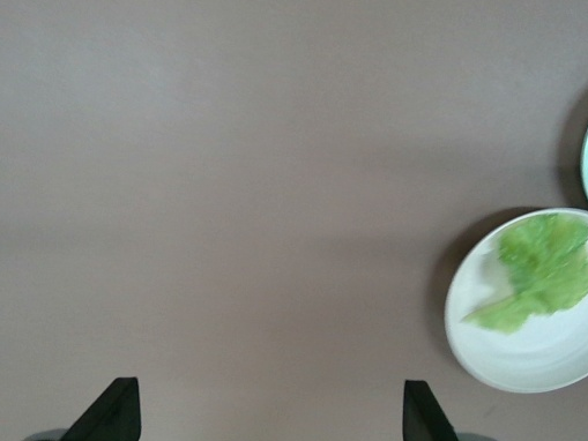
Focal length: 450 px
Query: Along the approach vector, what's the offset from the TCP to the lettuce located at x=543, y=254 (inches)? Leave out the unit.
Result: 13.3
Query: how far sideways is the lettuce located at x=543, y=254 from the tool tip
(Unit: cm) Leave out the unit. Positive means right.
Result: 28.4
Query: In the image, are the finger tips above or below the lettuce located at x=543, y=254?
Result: below
